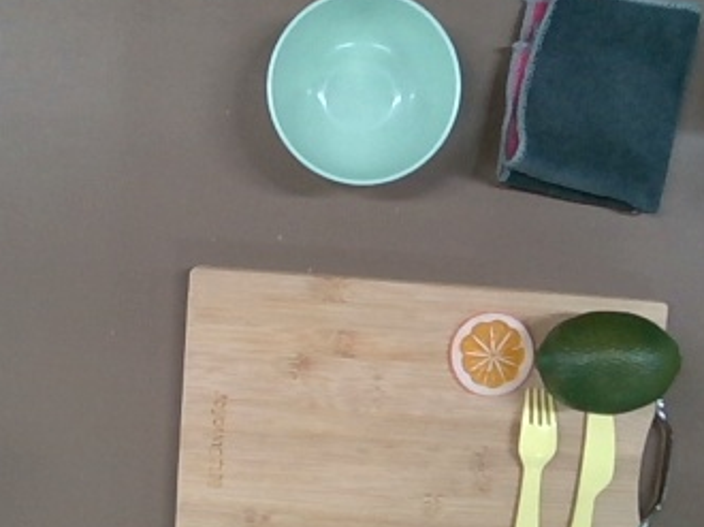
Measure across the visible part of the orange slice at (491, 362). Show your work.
True size ≈ 5.8 cm
Opposite edges: (491, 312), (491, 395)
Size in the image = 395 − 312 = 83 px
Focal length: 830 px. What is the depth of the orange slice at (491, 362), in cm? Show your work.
Distance from the camera = focal length × true size ÷ size in the image = 830 × 5.8 ÷ 83 = 58.0 cm
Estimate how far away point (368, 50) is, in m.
0.54
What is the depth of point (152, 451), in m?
0.60
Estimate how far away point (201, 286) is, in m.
0.57
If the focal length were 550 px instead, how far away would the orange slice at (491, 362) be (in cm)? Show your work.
Distance from the camera = focal length × true size ÷ size in the image = 550 × 5.8 ÷ 83 = 38.4 cm
